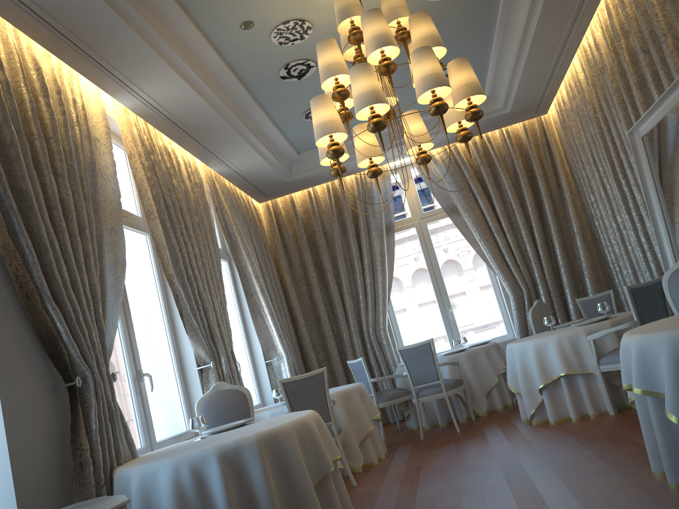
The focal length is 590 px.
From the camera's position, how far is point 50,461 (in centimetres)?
369

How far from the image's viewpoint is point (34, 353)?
12.6 ft

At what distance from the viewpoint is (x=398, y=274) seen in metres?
16.4

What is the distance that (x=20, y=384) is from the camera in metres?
3.62

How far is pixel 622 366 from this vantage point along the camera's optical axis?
356 centimetres

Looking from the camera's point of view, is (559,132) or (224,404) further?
(559,132)

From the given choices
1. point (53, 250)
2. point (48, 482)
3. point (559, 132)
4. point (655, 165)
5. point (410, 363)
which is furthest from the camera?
point (559, 132)

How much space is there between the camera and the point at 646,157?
5.95 metres

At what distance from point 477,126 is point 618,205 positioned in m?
4.16

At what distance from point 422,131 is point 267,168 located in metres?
3.71

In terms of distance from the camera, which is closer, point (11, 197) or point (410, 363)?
point (11, 197)

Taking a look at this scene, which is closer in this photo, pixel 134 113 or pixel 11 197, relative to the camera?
pixel 11 197

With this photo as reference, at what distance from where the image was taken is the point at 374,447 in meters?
6.43

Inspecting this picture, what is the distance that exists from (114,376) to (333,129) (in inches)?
96.3

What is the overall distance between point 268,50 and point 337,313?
473 centimetres

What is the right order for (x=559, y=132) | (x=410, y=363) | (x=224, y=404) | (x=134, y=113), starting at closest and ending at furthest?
(x=224, y=404), (x=134, y=113), (x=410, y=363), (x=559, y=132)

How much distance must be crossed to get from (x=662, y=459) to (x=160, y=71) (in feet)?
16.1

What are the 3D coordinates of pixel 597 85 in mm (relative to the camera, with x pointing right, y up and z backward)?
(3196, 2096, -7276)

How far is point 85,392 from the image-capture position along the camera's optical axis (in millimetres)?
3942

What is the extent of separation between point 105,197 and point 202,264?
169 centimetres

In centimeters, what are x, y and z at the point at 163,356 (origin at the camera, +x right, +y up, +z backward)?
(-188, -110, -629)

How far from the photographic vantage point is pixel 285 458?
12.1 ft

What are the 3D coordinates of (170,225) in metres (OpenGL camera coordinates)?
(-1.80, 0.32, -6.29)
